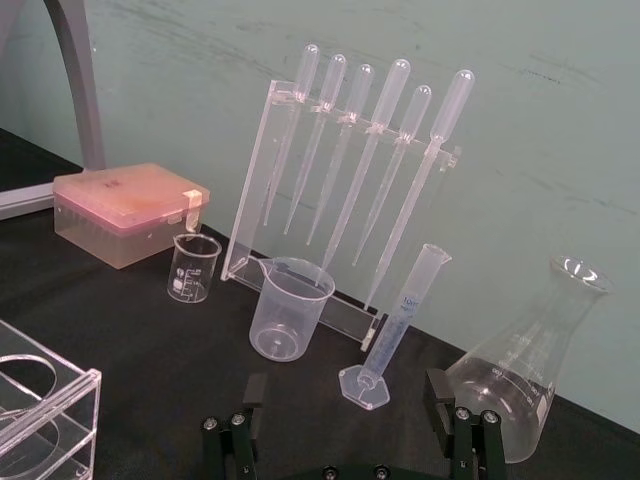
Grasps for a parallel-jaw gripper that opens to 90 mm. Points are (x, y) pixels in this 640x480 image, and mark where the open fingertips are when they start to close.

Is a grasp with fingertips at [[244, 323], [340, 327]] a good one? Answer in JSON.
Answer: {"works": false, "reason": "blocked"}

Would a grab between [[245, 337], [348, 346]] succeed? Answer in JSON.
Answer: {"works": false, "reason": "slips"}

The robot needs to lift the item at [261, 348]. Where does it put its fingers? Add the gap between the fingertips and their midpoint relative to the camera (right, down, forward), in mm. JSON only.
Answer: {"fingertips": [[238, 287], [335, 321]], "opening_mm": 82, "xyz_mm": [-30, 46, 315]}

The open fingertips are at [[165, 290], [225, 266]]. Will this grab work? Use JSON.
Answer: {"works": false, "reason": "blocked"}

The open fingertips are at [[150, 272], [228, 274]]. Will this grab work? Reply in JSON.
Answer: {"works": false, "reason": "blocked"}

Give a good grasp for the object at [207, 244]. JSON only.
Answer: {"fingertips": [[162, 256], [222, 291]]}

